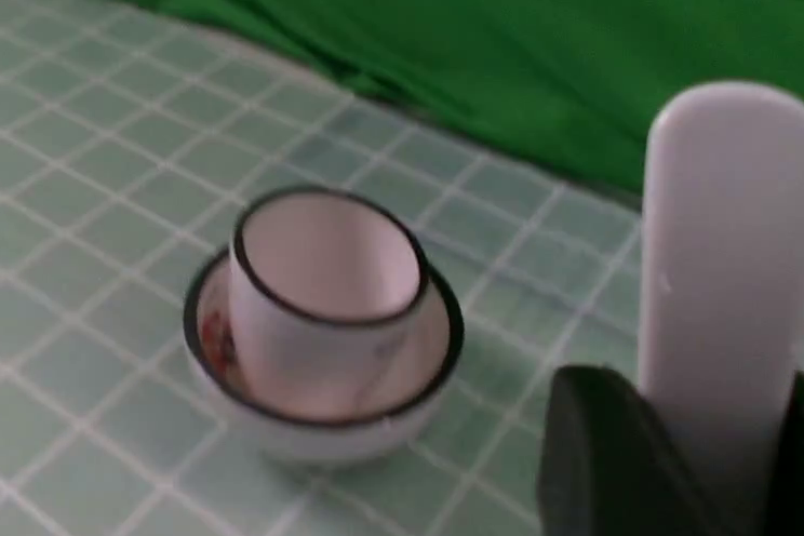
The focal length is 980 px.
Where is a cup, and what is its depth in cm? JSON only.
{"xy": [330, 266], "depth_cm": 40.8}
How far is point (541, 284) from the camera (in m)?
0.49
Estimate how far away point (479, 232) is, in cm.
52.2
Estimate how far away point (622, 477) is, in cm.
8.6
